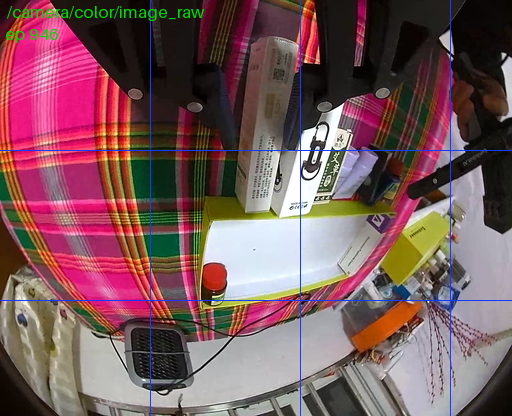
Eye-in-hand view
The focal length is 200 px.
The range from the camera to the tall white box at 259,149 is 12.6 cm.
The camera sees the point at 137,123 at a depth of 11.5 cm.
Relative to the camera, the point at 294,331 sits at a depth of 59.9 cm.
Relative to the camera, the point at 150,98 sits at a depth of 11.0 cm.
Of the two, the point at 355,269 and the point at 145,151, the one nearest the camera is the point at 145,151.
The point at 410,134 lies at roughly 22.3 cm from the camera.
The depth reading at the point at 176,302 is 24.9 cm.
